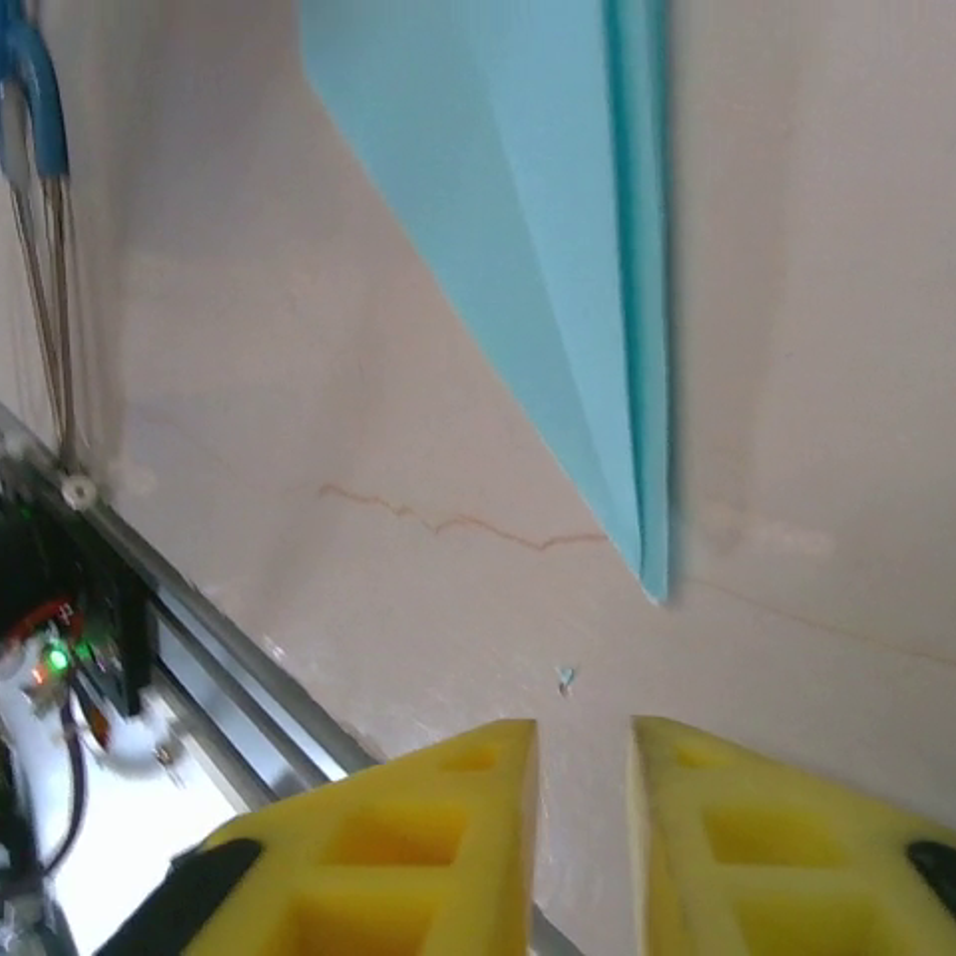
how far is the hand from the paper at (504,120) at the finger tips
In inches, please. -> roughly 3.9 inches
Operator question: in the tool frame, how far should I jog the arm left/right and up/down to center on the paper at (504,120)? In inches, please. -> left by 0.5 inches and up by 2.6 inches
